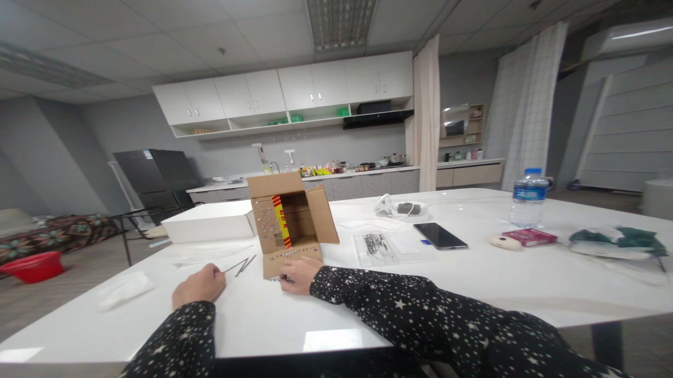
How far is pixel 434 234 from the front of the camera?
532mm

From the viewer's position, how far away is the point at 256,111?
2249mm

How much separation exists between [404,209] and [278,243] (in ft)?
1.549

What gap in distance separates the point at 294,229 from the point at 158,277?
0.401 meters

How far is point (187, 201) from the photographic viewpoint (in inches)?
106.43

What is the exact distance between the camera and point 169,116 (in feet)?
7.635

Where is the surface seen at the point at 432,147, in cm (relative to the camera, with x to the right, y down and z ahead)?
(114.3, -64.8, 210.8)

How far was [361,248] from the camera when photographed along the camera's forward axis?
19.25 inches

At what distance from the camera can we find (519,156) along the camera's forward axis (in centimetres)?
238.5

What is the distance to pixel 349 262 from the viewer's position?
43.3 cm

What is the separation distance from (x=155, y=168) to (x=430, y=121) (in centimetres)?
373.2

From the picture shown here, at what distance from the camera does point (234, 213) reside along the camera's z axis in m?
0.644

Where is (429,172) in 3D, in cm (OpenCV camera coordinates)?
(116.7, -26.6, 219.4)

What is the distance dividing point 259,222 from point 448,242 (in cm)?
52.8

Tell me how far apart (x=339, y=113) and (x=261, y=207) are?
2.399m

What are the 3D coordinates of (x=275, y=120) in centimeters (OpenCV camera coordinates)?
(-91.2, -134.4, 255.9)

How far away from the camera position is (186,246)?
65.8 cm

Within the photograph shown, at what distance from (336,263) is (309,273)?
0.113 metres
